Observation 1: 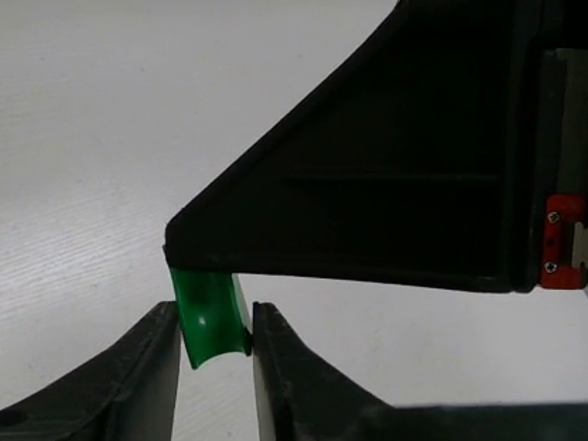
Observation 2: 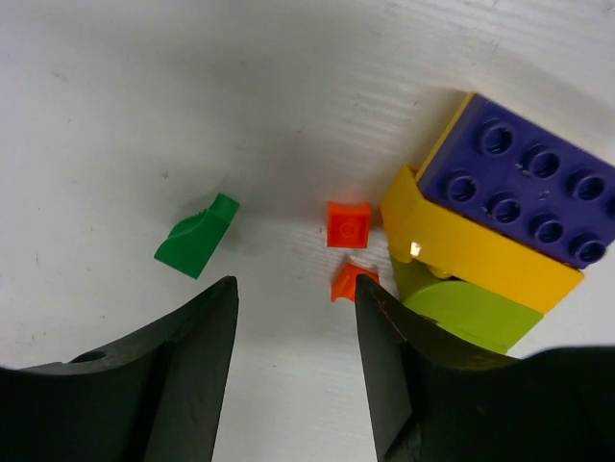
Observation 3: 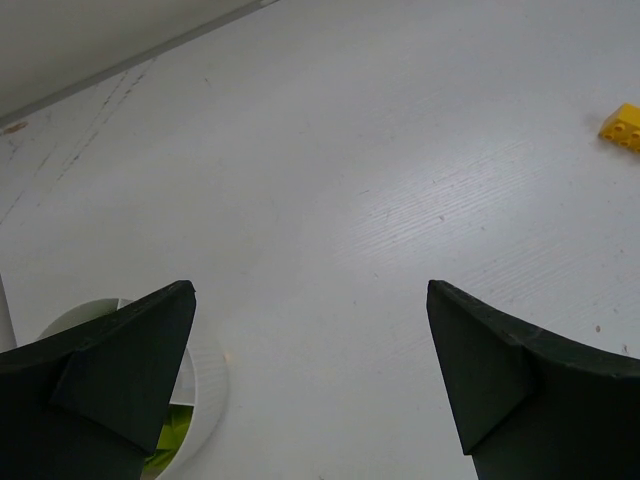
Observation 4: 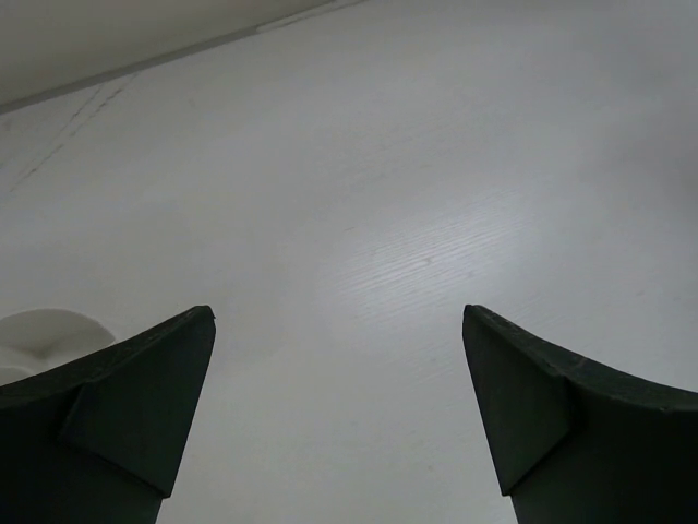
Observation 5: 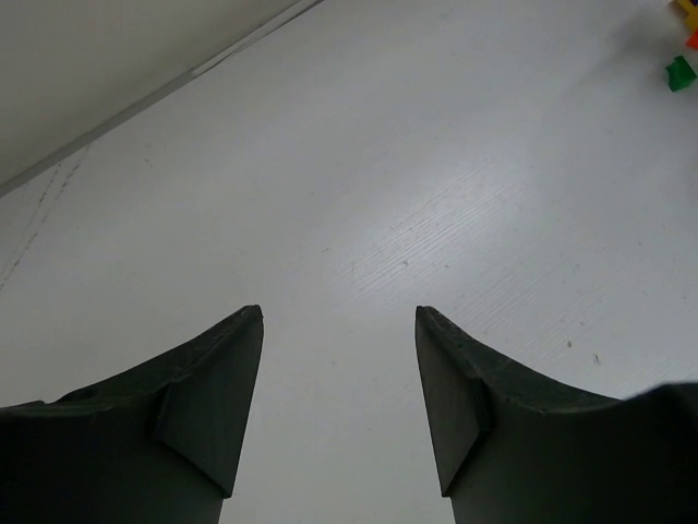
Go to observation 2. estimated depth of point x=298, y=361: 19.4 centimetres.
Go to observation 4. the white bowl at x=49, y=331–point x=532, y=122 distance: 49.9 centimetres.
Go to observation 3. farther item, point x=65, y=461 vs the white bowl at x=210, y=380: The white bowl at x=210, y=380.
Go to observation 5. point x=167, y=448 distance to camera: 7.6 centimetres.
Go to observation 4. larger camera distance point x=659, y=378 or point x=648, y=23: Point x=648, y=23.
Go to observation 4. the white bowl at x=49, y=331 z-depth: 33.2 centimetres.
